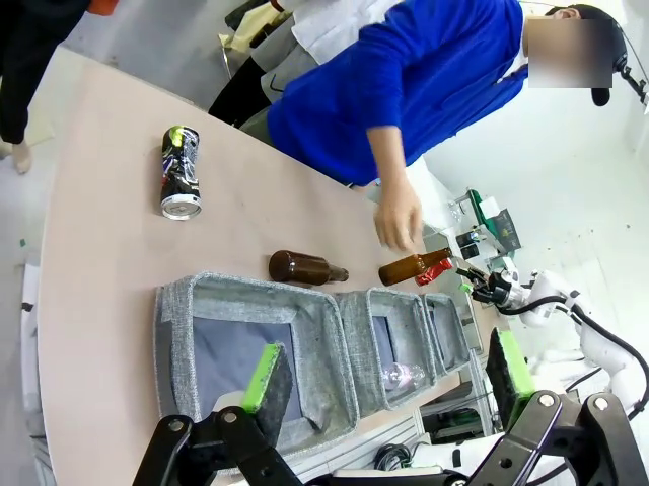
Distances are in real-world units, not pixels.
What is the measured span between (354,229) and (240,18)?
7.170 ft

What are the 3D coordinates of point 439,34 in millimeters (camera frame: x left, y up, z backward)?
(-239, 445, -650)

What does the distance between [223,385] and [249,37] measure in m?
2.30

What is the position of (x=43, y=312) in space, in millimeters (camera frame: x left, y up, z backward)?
(291, -66, -298)

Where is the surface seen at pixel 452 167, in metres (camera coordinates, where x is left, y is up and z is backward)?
(-1.231, 0.779, -3.336)

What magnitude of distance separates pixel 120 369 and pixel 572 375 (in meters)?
2.07

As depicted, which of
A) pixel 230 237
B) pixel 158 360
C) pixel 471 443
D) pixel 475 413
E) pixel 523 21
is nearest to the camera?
pixel 158 360

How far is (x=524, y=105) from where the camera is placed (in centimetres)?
260.0

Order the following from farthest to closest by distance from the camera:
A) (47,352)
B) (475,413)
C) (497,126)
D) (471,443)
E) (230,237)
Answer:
(497,126) > (475,413) > (471,443) > (230,237) > (47,352)

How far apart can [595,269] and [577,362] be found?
5.734 feet

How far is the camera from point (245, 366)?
0.49m

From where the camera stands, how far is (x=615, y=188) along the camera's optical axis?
9.327ft

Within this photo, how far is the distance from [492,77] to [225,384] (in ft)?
2.74

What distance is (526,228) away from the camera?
335.3 cm

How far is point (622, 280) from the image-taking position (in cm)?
263.5

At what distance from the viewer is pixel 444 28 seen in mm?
641

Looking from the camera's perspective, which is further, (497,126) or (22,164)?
(497,126)

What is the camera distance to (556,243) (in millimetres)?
3129

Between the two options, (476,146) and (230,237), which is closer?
(230,237)

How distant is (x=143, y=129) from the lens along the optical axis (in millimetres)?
492

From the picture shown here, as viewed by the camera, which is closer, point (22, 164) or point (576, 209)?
point (22, 164)

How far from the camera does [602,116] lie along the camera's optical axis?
256.3cm

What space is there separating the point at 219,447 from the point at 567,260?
3.77 meters
